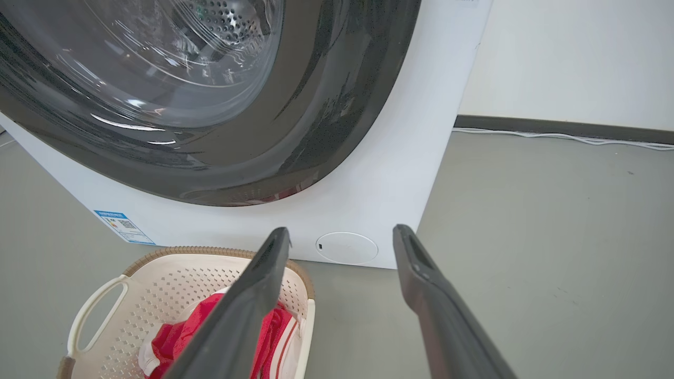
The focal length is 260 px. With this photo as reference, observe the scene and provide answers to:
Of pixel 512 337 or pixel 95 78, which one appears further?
pixel 512 337

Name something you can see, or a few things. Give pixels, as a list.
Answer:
- white cable (581, 139)

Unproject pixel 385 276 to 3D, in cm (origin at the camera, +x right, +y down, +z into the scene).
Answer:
(8.9, 15.8, 46.7)

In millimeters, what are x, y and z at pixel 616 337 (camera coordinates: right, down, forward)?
(443, 234, 377)

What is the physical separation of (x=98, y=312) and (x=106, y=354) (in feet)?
0.511

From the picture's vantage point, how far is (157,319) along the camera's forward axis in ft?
1.393

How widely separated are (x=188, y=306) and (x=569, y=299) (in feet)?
2.164

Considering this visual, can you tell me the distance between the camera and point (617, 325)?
1.271 ft

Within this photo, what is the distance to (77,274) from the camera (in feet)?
1.663

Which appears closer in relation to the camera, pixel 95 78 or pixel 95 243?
pixel 95 78

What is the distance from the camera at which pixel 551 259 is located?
1.514 ft

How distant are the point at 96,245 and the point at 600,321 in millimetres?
975

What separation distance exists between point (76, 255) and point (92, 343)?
0.311 meters

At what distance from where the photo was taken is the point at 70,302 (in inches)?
18.55

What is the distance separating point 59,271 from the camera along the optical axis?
1.684ft

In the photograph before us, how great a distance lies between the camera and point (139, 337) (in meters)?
0.391

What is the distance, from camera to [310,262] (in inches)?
19.35

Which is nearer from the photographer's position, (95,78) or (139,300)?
(95,78)
